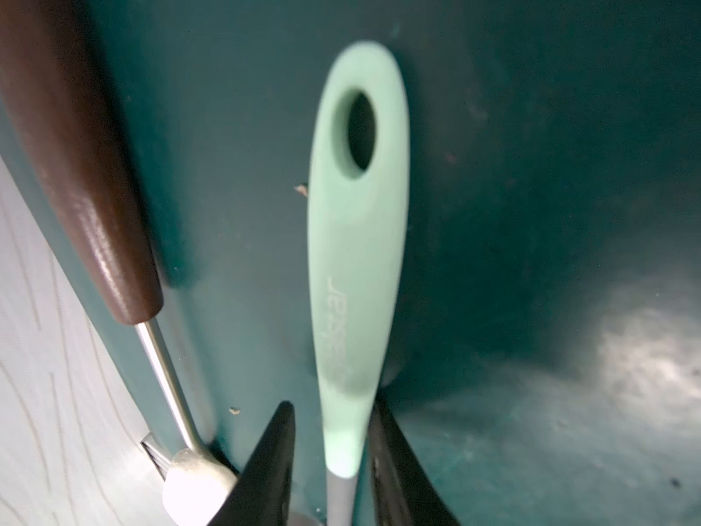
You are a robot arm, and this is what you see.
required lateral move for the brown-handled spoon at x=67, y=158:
left
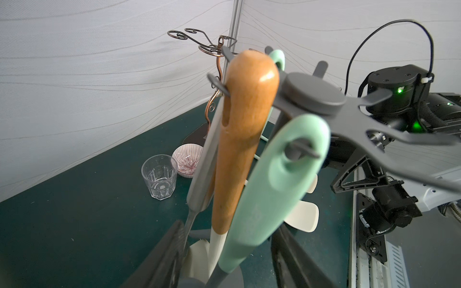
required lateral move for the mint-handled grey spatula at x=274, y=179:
right
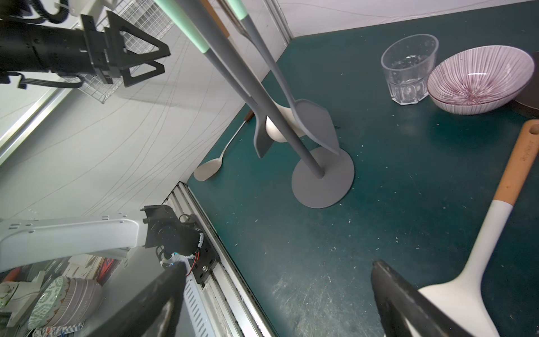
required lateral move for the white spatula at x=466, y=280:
right
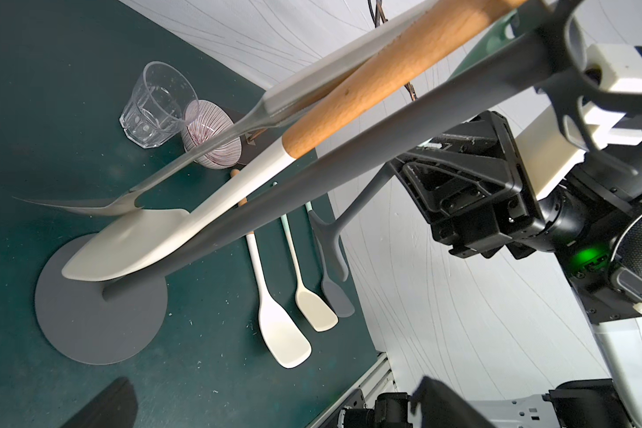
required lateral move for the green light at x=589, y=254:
right
